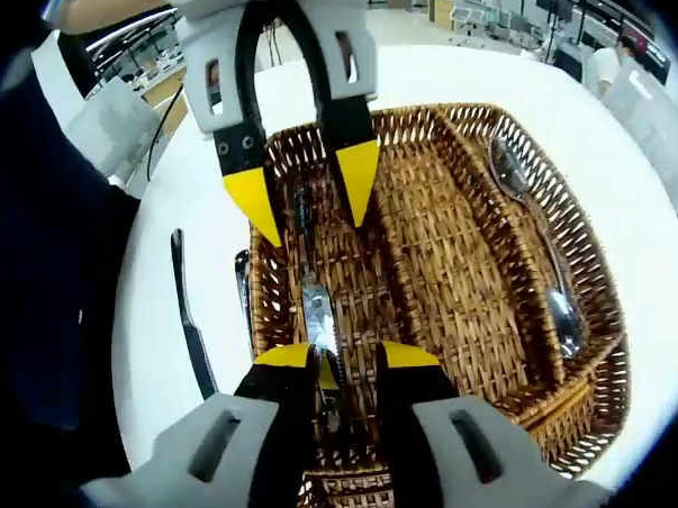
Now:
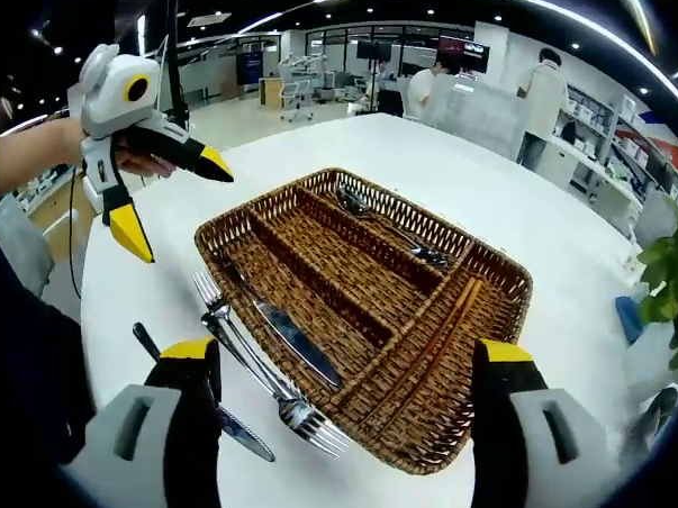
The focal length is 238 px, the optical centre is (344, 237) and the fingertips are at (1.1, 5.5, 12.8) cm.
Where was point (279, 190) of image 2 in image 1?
[408, 109]
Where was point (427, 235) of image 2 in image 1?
[581, 276]
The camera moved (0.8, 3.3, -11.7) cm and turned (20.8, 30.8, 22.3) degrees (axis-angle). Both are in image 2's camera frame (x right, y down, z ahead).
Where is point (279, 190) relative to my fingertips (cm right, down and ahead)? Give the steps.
In image 1: (408, 109)
Lens distortion: too large to triangulate
Estimated depth: about 33.0 cm
Right of the camera: about -9.5 cm
Down from the camera: about -6.9 cm
Offset = (right, down, depth) - fingertips = (-9.5, -6.9, 33.0) - (1.1, 5.5, 12.8) = (-10.6, -12.4, 20.2) cm
Between the fingers? no
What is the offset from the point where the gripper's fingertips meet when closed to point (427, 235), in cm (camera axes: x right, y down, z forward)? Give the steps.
In image 1: (581, 276)
Lens distortion: too large to triangulate
Estimated depth: about 31.5 cm
Right of the camera: about 11.5 cm
Down from the camera: about -0.3 cm
Offset = (right, down, depth) - fingertips = (11.5, -0.3, 31.5) - (1.1, 5.5, 12.8) = (10.4, -5.8, 18.7) cm
Between the fingers? no
